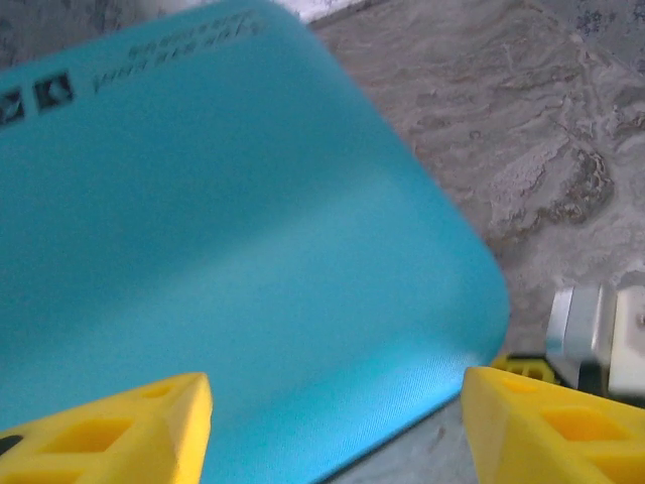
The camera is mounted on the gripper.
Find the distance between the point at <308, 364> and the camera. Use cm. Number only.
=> 16.1
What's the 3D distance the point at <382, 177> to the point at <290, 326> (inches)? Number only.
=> 3.3
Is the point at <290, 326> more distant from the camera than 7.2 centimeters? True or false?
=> true
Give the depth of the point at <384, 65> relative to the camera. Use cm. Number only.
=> 52.5
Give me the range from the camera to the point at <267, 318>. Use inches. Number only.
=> 6.5
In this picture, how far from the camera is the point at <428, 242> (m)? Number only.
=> 0.181
